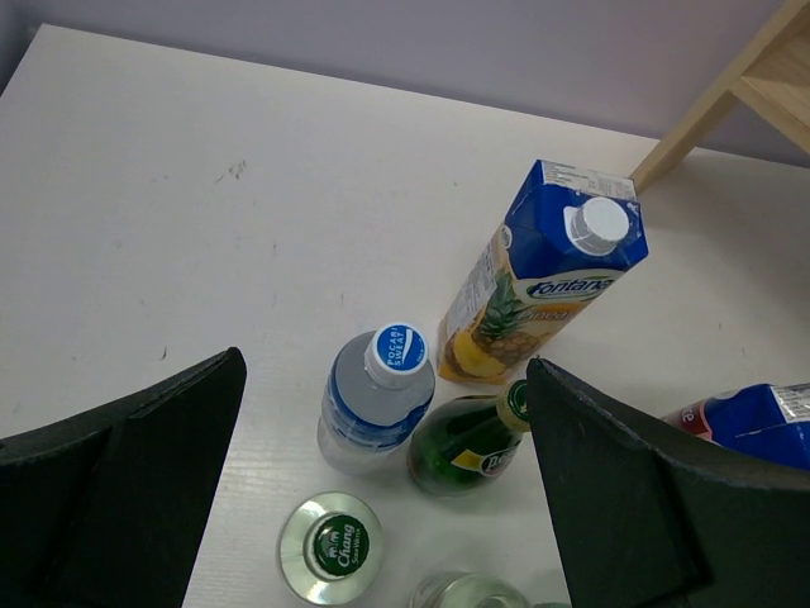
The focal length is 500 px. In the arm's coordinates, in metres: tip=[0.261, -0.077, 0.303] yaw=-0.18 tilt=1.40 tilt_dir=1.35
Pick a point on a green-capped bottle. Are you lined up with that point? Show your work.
Green-capped bottle: pixel (332, 549)
Where the gripper would land if lowered straight down: (313, 500)
Error right in the picture ≈ 0.002 m
Error up in the picture ≈ -0.043 m
Picture right, in the arm's axes = (cos(yaw), sin(yaw)) = (cos(-0.18), sin(-0.18)) = (0.984, -0.179)
Picture up, in the arm's axes = (-sin(yaw), cos(yaw)) = (0.179, 0.984)
Move = error right × picture right + error up × picture up = 0.002 × (0.984, -0.179) + (-0.043) × (0.179, 0.984) = (-0.006, -0.043) m
Target = tip + move = (0.261, -0.077) + (-0.006, -0.043) = (0.255, -0.120) m
Length of the move = √((-0.006)² + (-0.043)²) = 0.043 m
Lined up (within 0.02 m)? 0.043 ≥ 0.02, so no
